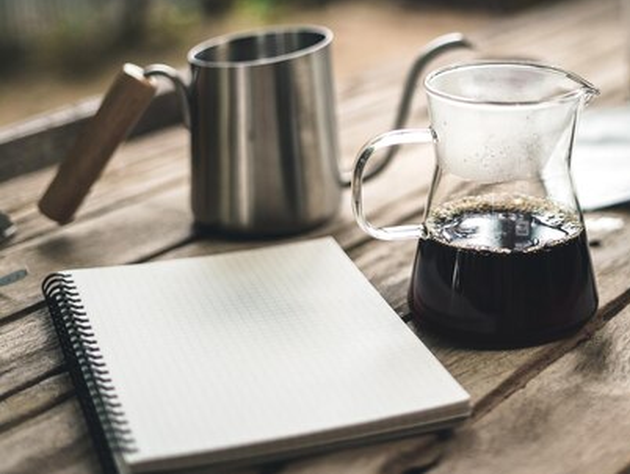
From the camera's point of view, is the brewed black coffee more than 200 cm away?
no
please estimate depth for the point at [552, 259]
77.3 cm
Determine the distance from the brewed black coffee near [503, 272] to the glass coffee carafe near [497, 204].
3.6 cm
